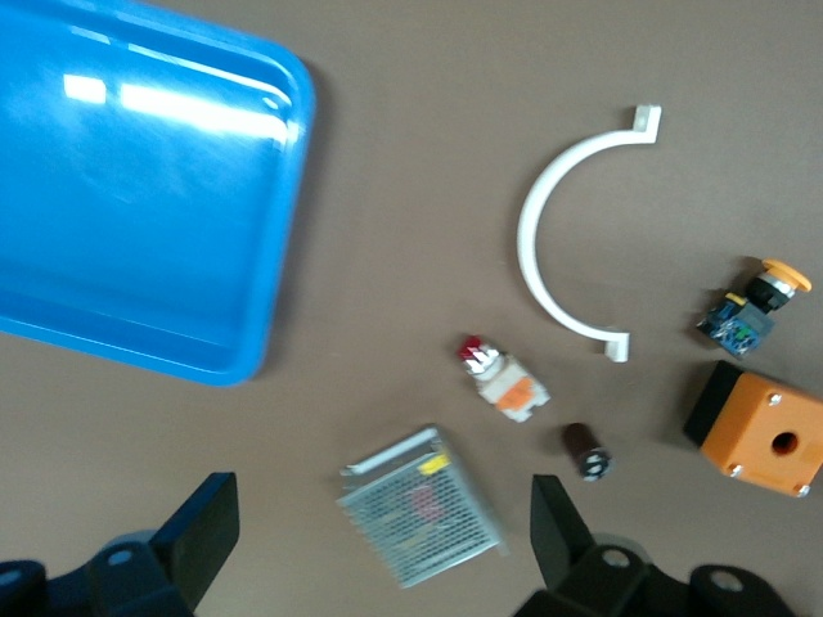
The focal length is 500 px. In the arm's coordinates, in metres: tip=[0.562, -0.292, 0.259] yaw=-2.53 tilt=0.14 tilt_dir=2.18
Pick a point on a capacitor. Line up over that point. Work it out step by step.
Capacitor: at (588, 451)
Spot straight below the gripper: (403, 315)
Error right in the picture ≈ 0.149 m
Error up in the picture ≈ -0.107 m
Picture right, in the arm's axes = (cos(yaw), sin(yaw)) = (cos(-2.53), sin(-2.53)) = (-0.819, -0.574)
Picture up, in the arm's axes = (-sin(yaw), cos(yaw)) = (0.574, -0.819)
Move = error right · picture right + error up · picture up = 0.149 · (-0.819, -0.574) + (-0.107) · (0.574, -0.819) = (-0.183, 0.002) m
Goal = tip + move = (0.562, -0.292) + (-0.183, 0.002) = (0.379, -0.290) m
Length of the move = √((-0.183)² + 0.002²) = 0.183 m
Lined up before moving (within 0.02 m)? 0.183 ≥ 0.02, so no
